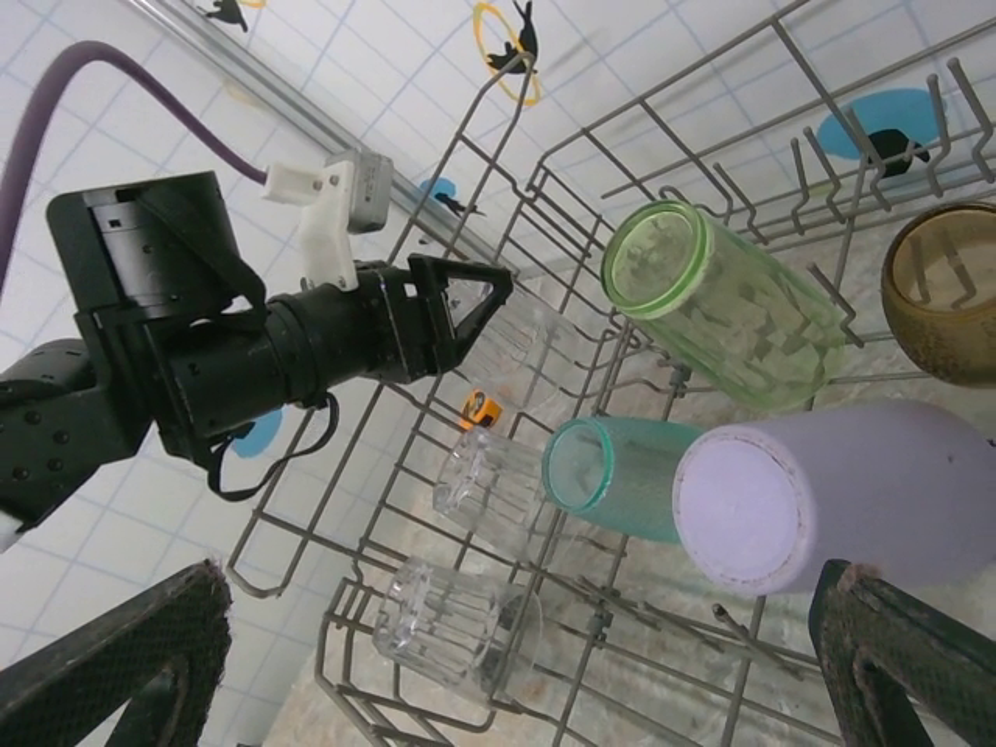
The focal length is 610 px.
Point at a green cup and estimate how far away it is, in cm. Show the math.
Location: (724, 304)
Edges: (685, 364), (761, 250)
Span in the image = sqrt((761 - 685)**2 + (364 - 250)**2) = 137 px
Real span ~ 6.9 cm
Depth = focal length * real span / span in the image = 610 * 6.9 / 137 = 30.7 cm
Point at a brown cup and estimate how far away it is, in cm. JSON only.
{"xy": [950, 287], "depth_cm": 23.6}
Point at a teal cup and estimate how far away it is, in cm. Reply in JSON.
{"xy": [623, 475], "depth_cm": 32.6}
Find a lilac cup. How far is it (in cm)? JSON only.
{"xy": [841, 498], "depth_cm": 20.6}
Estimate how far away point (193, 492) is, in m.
0.74
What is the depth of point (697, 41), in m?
0.46
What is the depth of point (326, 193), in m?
0.34
